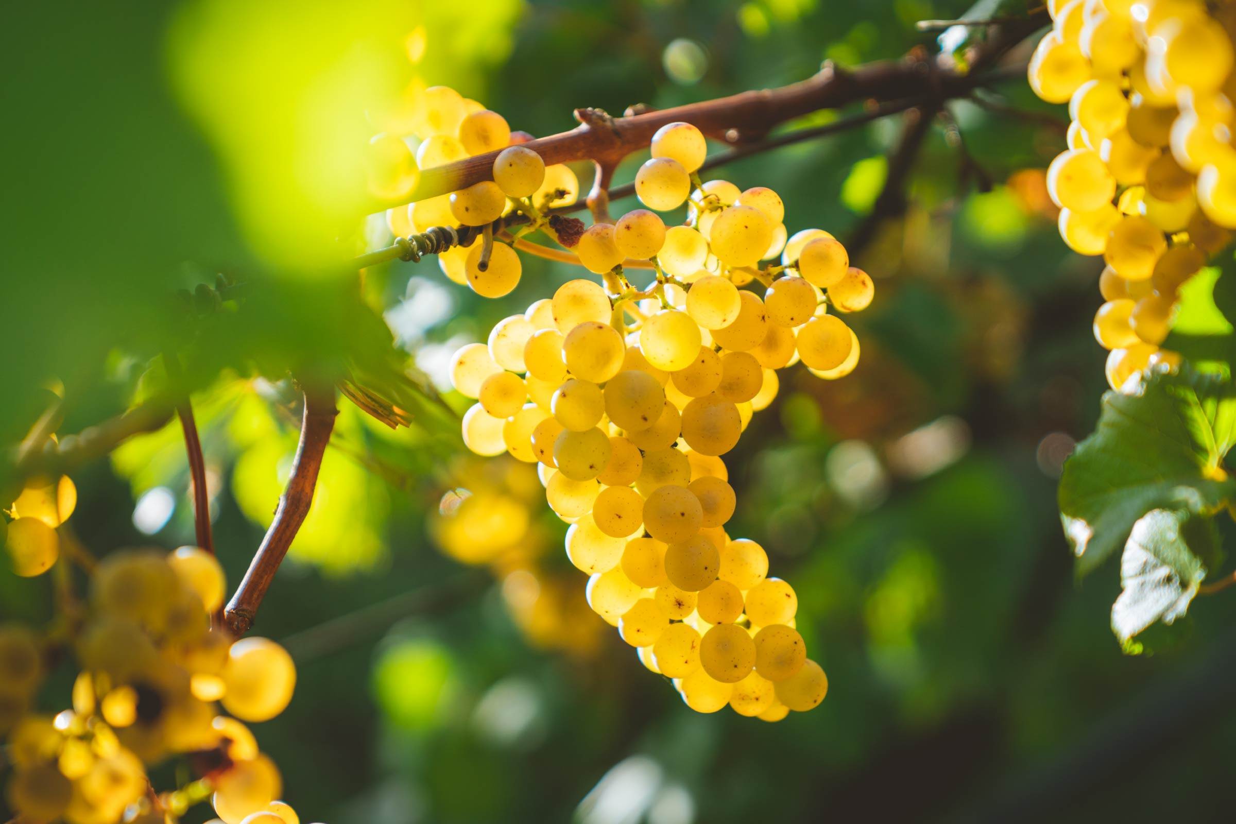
Tell me how far into the scene the blurred green leaf near <1160, 571> sits, measured from the camera. In cm, please.
25.3 centimeters
How much is the width of the thin twig near <286, 510>? In cm, please.
0.6 centimeters
